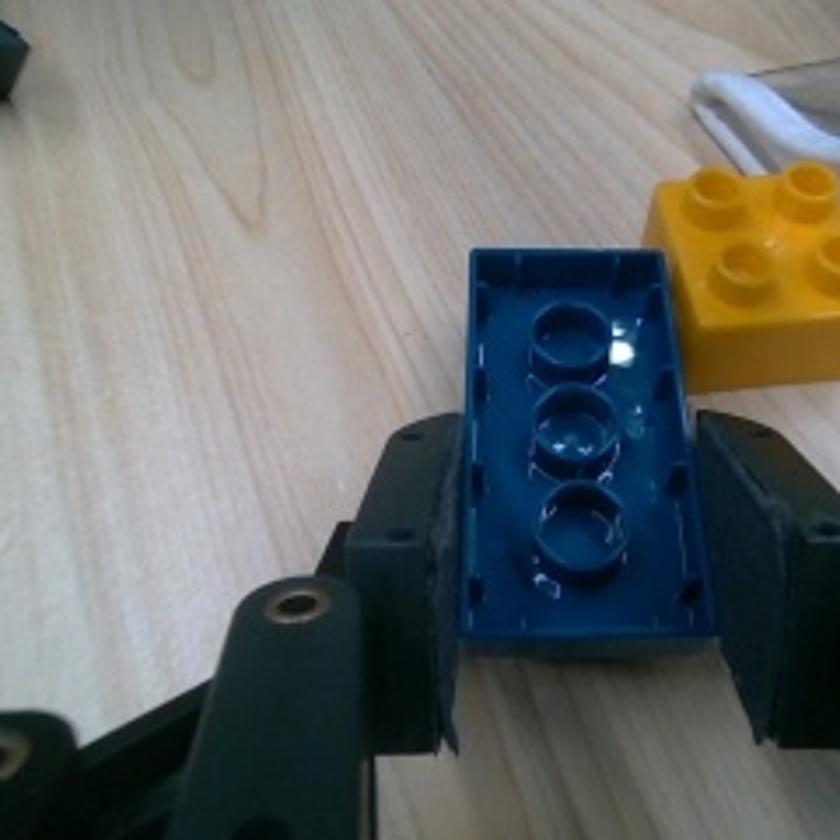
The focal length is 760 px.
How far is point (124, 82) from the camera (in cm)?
17.0
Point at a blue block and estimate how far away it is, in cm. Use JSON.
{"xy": [582, 533], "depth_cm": 9.0}
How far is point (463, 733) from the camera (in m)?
0.102
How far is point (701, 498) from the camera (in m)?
0.090
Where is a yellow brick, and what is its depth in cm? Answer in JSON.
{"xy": [771, 264], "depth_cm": 11.5}
